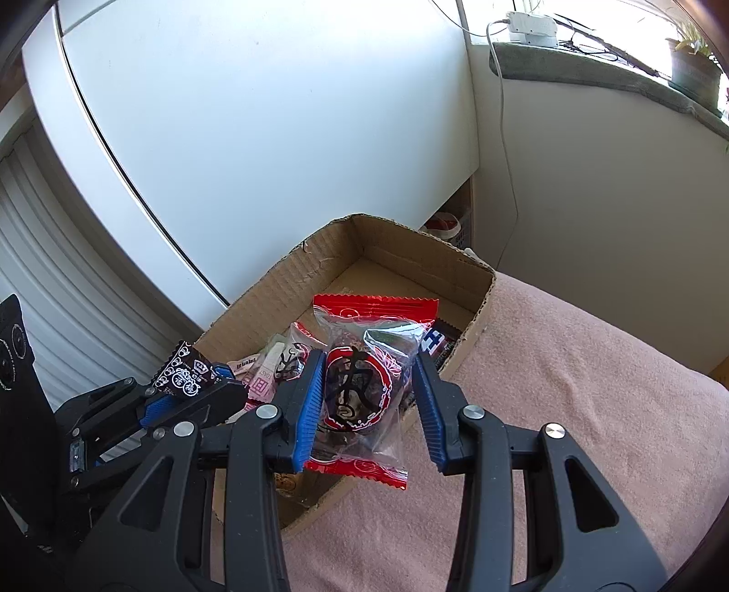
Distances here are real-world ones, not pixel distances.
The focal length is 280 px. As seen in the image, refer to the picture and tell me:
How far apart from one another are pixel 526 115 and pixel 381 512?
2.122ft

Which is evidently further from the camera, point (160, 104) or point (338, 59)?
point (338, 59)

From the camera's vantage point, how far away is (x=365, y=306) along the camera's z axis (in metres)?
0.12

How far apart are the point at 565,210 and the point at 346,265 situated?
0.51 m

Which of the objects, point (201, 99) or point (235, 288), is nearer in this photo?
point (201, 99)

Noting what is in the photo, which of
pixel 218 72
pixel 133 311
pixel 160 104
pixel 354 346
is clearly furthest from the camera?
pixel 133 311

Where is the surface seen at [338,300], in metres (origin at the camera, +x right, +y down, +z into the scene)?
(-0.012, 0.005, 0.119)

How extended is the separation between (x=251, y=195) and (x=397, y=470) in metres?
0.27

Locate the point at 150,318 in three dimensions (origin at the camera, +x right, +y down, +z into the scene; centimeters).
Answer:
(-32.3, 4.7, 32.8)

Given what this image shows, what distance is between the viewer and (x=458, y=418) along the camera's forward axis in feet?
0.24

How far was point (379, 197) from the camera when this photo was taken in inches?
16.02

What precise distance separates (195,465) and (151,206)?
230 millimetres

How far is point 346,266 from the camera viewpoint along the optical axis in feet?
0.98

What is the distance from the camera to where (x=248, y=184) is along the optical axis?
25.4 centimetres

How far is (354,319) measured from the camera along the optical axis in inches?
4.55

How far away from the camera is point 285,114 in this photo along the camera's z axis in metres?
0.25

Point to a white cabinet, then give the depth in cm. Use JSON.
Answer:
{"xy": [273, 136], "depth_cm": 24.8}

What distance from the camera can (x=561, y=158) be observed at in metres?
0.42
